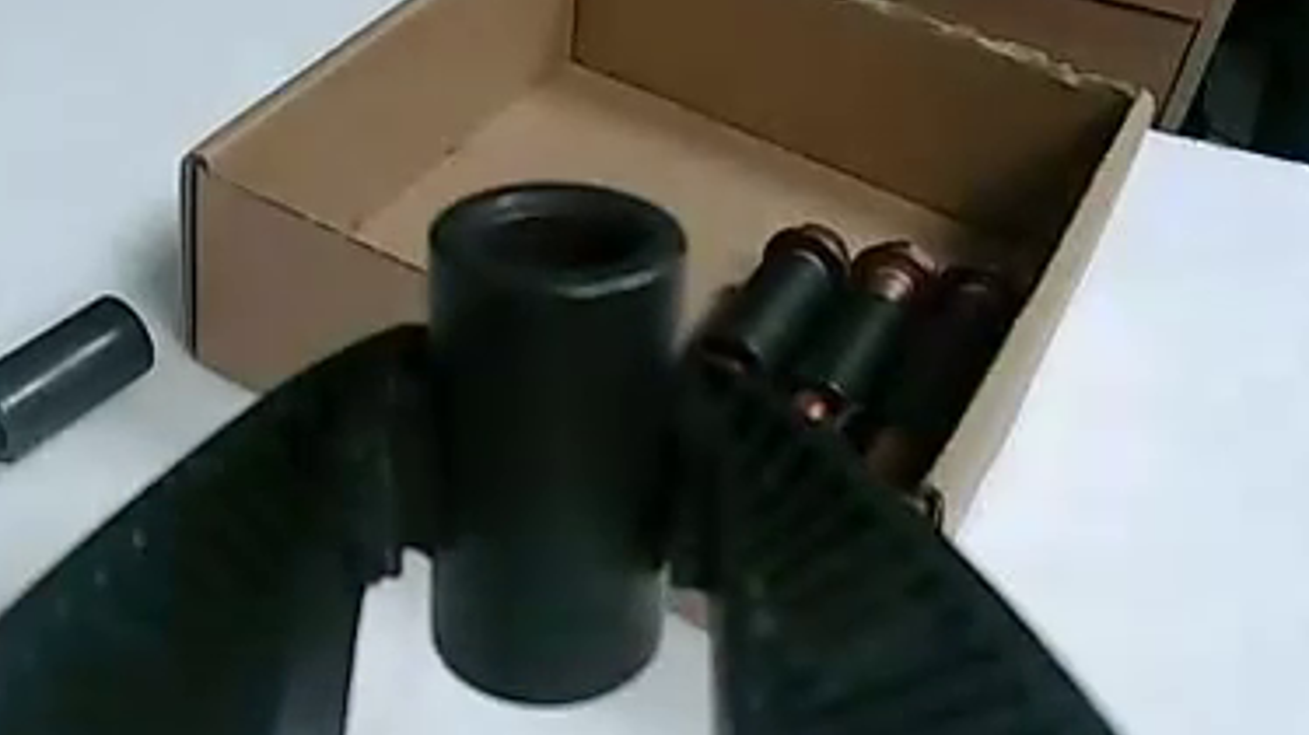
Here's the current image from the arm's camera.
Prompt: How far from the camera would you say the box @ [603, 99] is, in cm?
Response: 42.0 centimetres

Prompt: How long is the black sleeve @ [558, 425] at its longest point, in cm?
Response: 4.2 centimetres

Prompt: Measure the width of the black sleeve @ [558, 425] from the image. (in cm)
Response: 1.8 centimetres

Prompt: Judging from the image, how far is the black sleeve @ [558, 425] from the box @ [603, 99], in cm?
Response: 30.4 centimetres

